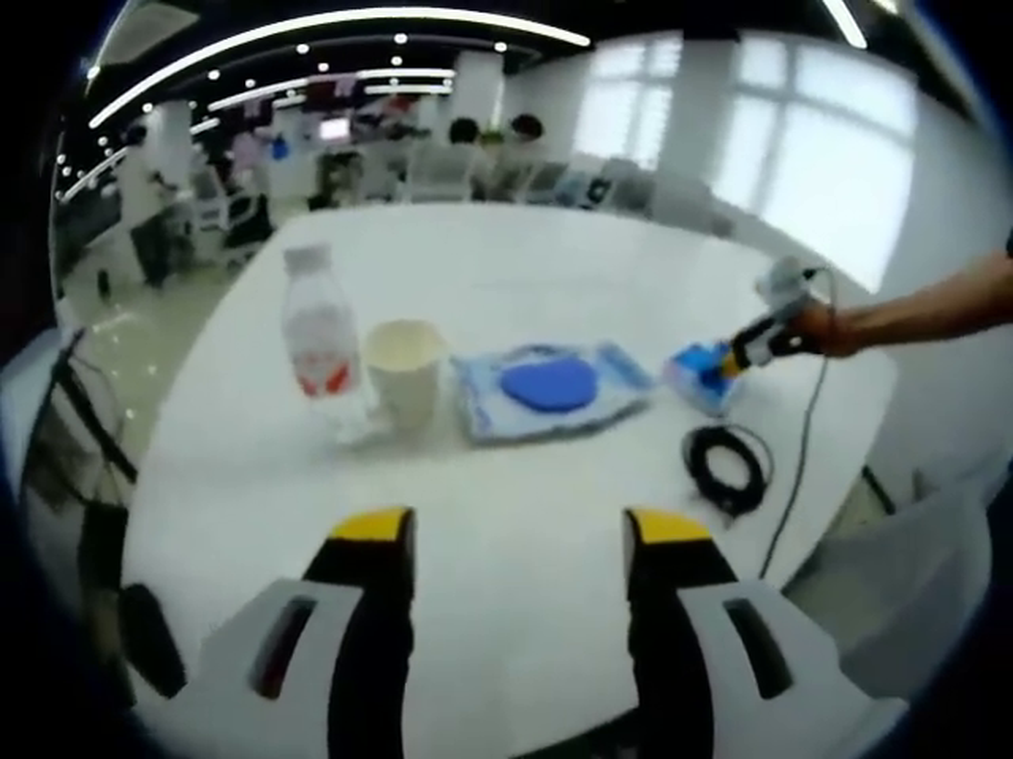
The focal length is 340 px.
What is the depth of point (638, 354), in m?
0.440
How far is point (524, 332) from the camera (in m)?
0.438
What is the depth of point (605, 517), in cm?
24.9
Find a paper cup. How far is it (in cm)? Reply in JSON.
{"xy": [402, 354], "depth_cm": 25.4}
